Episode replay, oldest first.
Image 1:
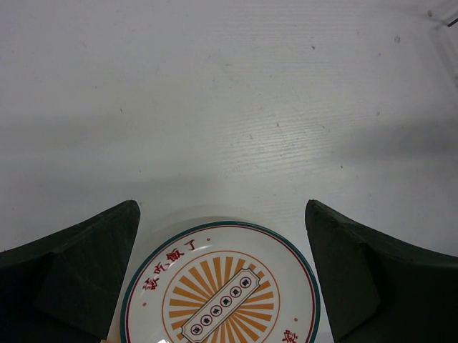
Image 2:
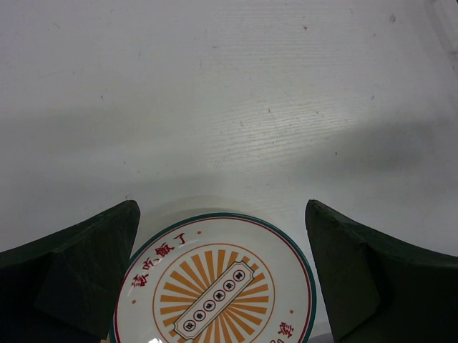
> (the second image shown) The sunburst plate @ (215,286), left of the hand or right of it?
left
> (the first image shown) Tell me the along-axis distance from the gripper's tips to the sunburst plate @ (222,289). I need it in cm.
0.8
